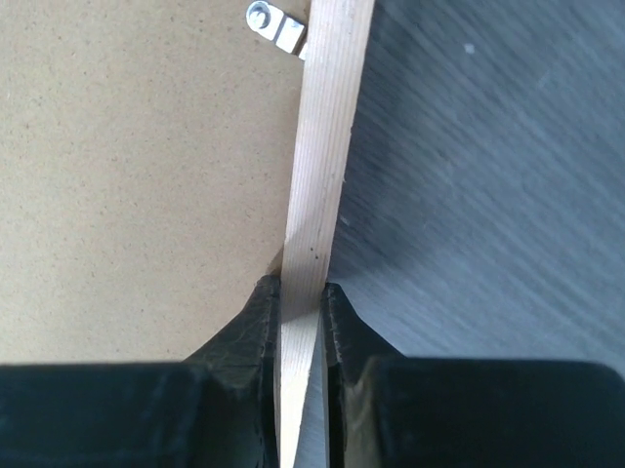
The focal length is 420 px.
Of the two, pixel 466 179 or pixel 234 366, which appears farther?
pixel 466 179

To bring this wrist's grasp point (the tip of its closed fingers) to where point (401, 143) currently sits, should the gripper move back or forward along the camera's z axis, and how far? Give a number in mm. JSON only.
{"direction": "back", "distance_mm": 18}

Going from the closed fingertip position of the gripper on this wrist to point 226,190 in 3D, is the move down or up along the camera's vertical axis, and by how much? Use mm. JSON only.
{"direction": "up", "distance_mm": 34}

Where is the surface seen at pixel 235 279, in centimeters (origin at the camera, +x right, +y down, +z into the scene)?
(-2.8, 1.7, 15.5)

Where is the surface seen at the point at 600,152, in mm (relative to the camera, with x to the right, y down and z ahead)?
(85, -24, 124)

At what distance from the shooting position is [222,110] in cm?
12.6

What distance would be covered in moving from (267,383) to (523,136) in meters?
0.103

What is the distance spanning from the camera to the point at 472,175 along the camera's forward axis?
13.3 cm

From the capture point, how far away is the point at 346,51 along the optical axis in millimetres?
111

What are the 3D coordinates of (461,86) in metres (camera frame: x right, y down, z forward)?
(0.043, -0.042, 0.121)

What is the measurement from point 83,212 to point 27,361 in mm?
93

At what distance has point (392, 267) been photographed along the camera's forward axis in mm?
152

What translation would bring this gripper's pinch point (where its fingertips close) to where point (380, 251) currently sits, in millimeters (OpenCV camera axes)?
(27, -14, 1)

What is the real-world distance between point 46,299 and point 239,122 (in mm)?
117

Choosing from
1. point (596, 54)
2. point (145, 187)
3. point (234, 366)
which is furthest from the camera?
point (145, 187)

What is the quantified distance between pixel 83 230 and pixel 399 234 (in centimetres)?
11.4

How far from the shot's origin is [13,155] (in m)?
0.143

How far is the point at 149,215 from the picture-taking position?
14.7cm

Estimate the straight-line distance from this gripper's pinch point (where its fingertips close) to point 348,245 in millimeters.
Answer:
22

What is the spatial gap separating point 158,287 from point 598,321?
0.163 meters

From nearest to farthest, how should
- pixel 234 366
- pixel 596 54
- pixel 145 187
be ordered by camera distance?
pixel 234 366 < pixel 596 54 < pixel 145 187

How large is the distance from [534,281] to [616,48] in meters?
0.075

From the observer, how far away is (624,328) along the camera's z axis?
0.151 metres

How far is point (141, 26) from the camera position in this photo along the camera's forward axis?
118 mm

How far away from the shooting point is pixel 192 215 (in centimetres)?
14.5

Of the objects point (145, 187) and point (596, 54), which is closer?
point (596, 54)

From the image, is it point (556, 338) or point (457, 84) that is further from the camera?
point (556, 338)
